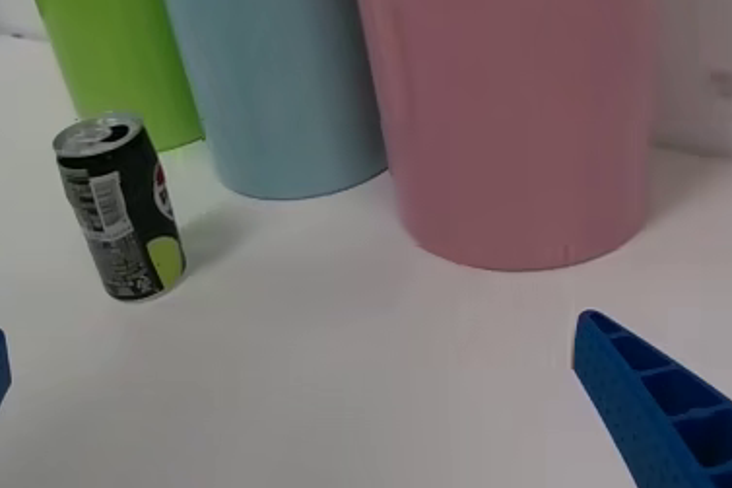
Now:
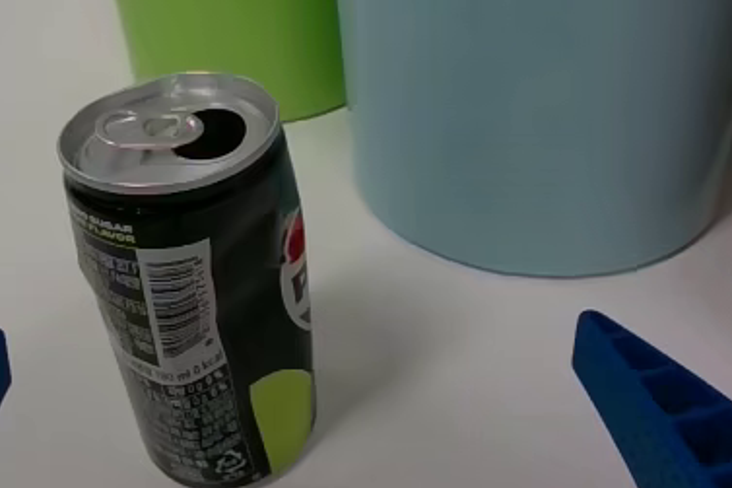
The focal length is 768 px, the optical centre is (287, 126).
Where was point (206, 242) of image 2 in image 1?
[117, 172]
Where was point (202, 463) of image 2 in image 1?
[130, 283]
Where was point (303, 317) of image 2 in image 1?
[168, 212]
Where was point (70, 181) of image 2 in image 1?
[60, 157]
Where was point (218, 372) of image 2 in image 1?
[130, 234]
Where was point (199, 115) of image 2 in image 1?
[110, 127]
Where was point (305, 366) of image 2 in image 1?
[174, 236]
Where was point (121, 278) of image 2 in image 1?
[83, 194]
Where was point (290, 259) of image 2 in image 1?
[157, 184]
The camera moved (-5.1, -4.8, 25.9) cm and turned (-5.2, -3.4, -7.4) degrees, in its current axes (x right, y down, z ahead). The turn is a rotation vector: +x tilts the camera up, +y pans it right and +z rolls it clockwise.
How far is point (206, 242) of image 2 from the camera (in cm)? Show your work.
Match in image 1: (117, 172)
Lens distortion: small
Corrected for the turn = (117, 172) rotated by (5.2, 3.4, 7.4) degrees = (164, 83)
Shift in y = 83 − 242 = -159 px
Pixels from centre = 83 − 126 = -43 px
Depth = (focal length × move down − pixels from centre × move ahead) ÷ shift = (768 × (-4.8) − (-43) × 25.9) ÷ (-159) = (-3686.4 − (-1113.7)) ÷ (-159) = -2572.7 ÷ (-159) = 16.2 cm
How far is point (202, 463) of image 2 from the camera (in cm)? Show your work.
Match in image 1: (130, 283)
Lens distortion: small
Corrected for the turn = (130, 283) rotated by (5.2, 3.4, 7.4) degrees = (165, 192)
Shift in y = 192 − 463 = -271 px
Pixels from centre = 192 − 126 = 66 px
Depth = (focal length × move down − pixels from centre × move ahead) ÷ shift = (768 × (-4.8) − 66 × 25.9) ÷ (-271) = (-3686.4 − 1709.4) ÷ (-271) = -5395.8 ÷ (-271) = 19.9 cm
